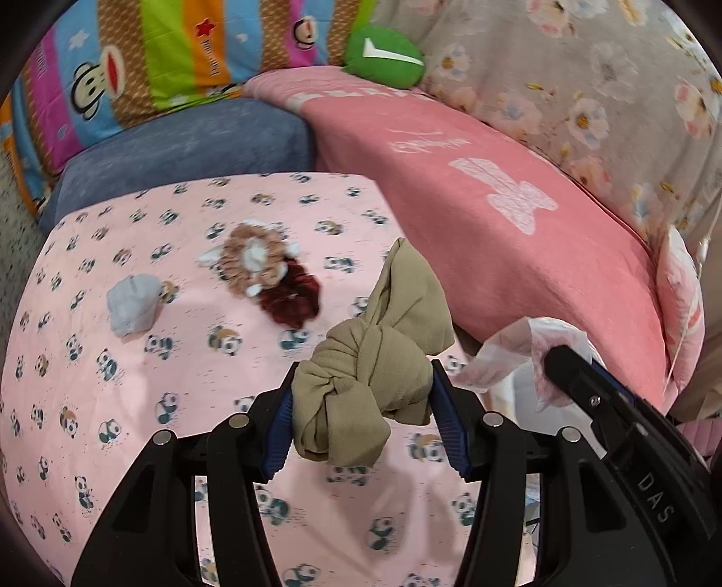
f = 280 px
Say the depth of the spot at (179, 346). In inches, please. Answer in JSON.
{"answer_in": 8.8}
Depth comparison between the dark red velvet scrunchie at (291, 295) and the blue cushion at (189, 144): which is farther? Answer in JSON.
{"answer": "blue cushion"}
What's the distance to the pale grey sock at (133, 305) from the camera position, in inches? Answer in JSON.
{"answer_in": 7.8}
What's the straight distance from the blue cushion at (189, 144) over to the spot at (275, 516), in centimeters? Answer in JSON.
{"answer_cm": 69.3}
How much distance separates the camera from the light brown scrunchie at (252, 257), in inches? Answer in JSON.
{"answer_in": 9.9}
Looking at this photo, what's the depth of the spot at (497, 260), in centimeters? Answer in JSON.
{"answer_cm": 41.9}
